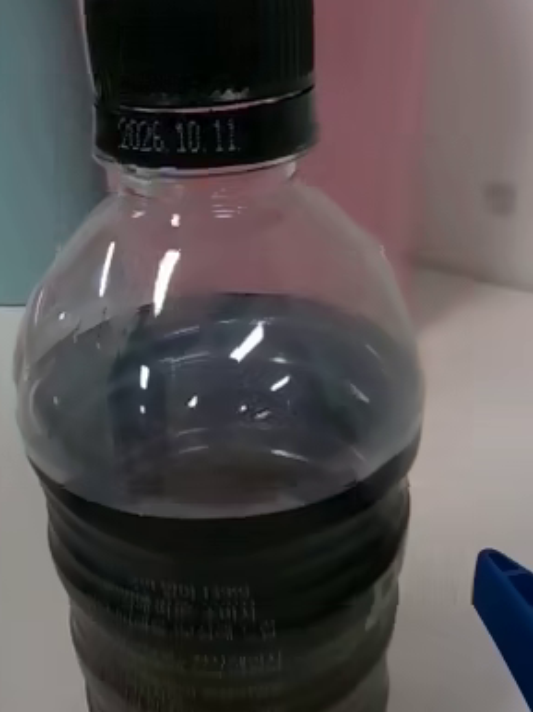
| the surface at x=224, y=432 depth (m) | 0.102 |
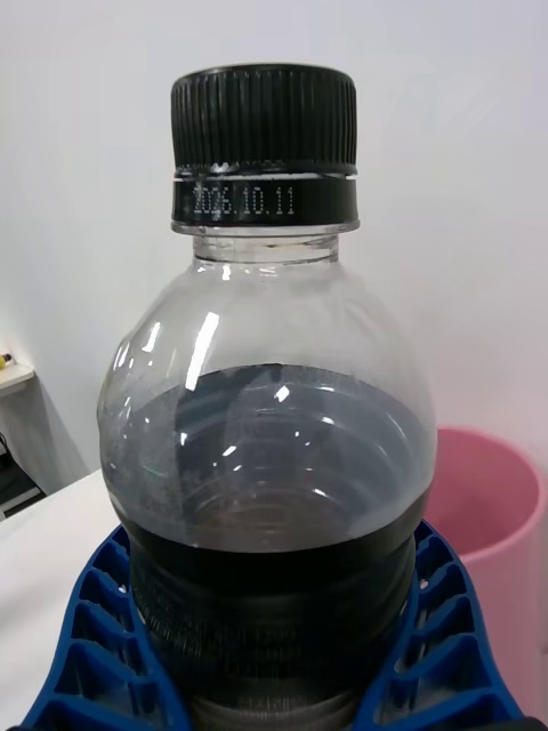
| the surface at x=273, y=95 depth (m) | 0.066 |
